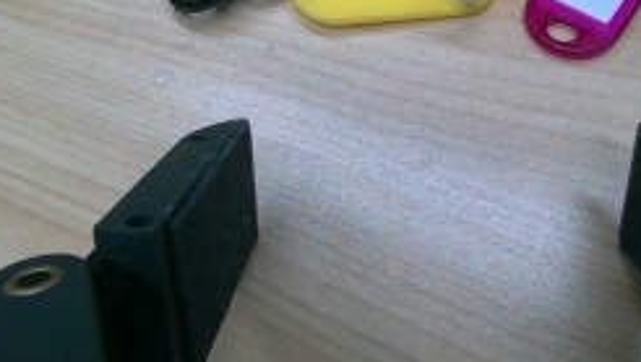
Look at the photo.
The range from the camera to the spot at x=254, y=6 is 13.2 centimeters.
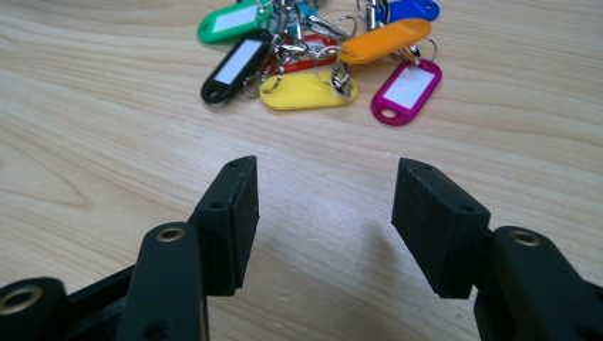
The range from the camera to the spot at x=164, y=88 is 15.6 centimeters.
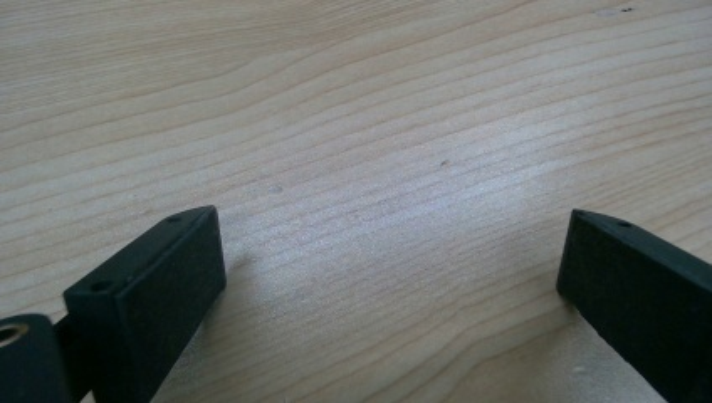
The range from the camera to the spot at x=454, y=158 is 11.9 centimeters.
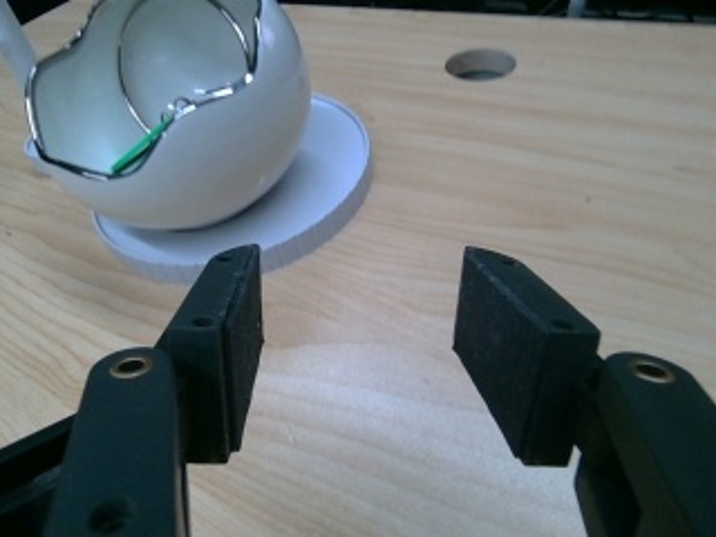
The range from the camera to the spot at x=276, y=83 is 20.1 centimeters.
